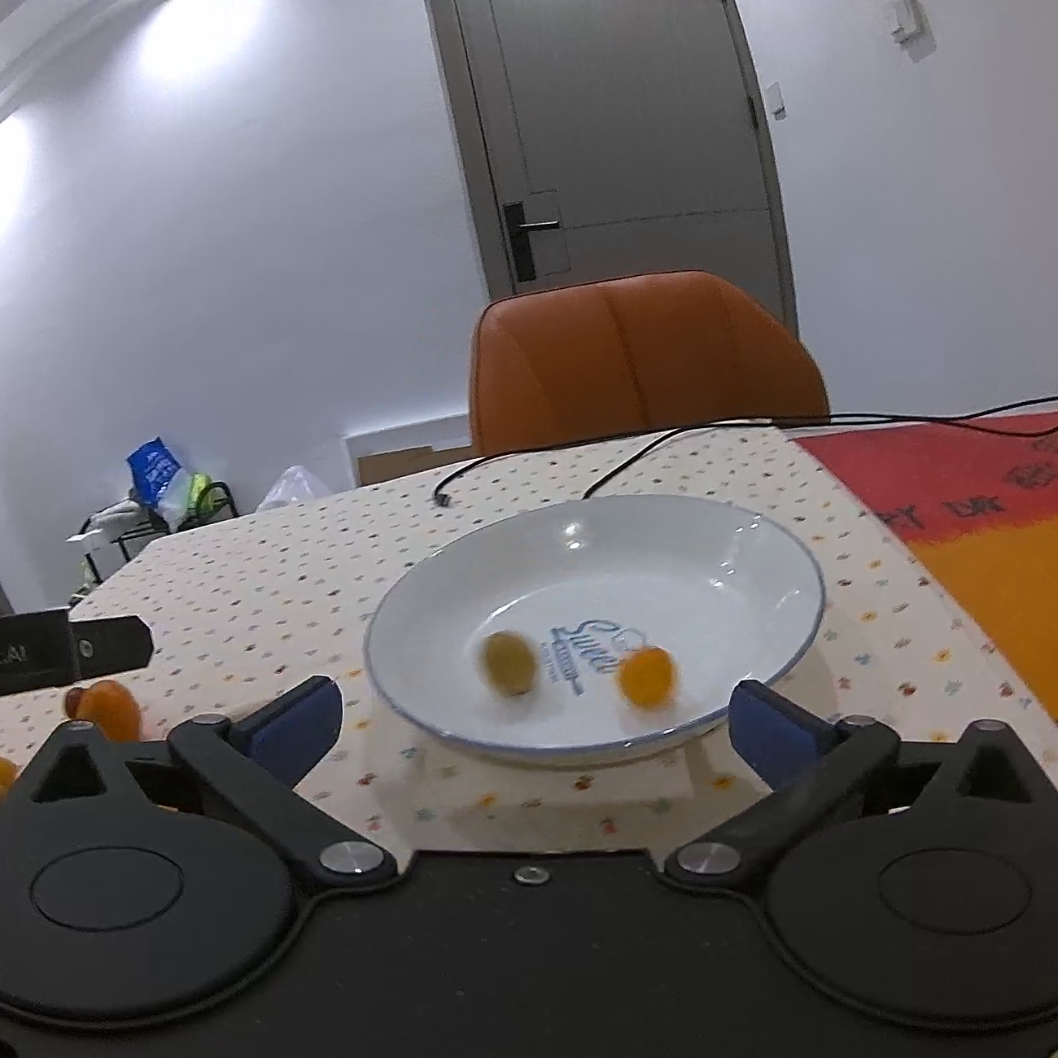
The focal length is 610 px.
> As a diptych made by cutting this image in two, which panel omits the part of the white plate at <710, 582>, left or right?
left
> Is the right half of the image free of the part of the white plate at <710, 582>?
no
